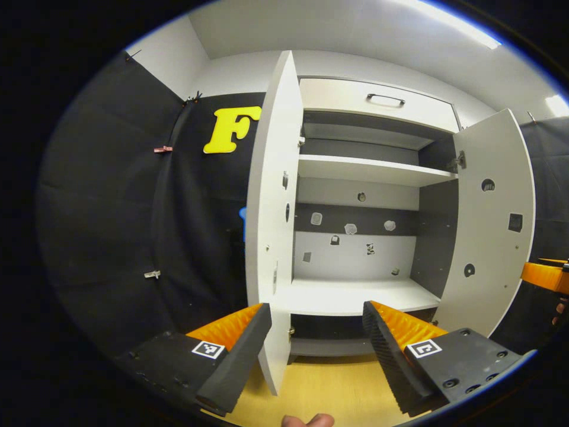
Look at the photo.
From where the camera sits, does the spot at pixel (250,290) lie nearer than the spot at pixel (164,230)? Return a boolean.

True

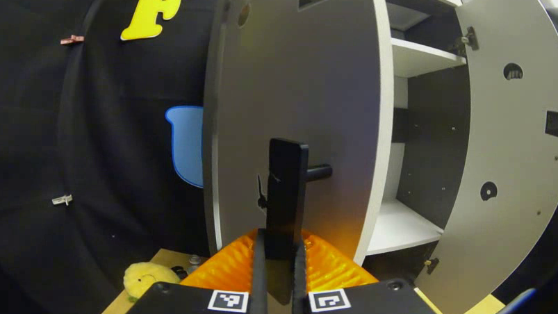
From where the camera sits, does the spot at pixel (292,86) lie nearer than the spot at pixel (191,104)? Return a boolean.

True

